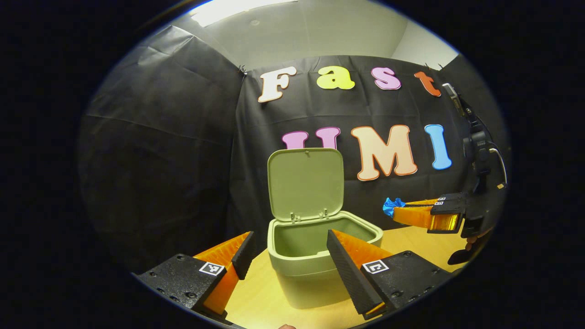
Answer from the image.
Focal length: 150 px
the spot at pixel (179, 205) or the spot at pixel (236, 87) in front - The spot at pixel (179, 205).
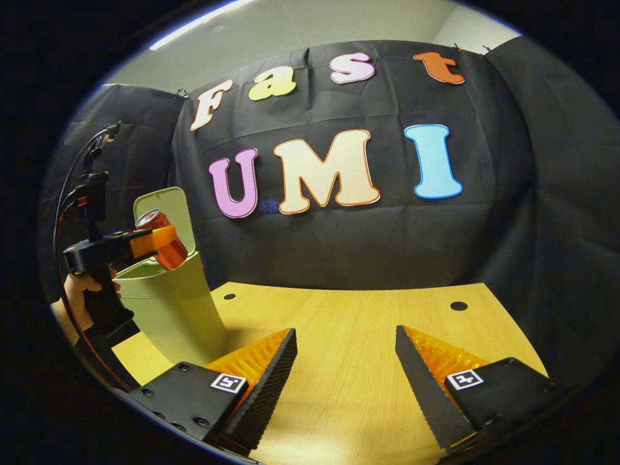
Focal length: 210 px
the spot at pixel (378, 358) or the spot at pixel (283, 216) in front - The spot at pixel (378, 358).
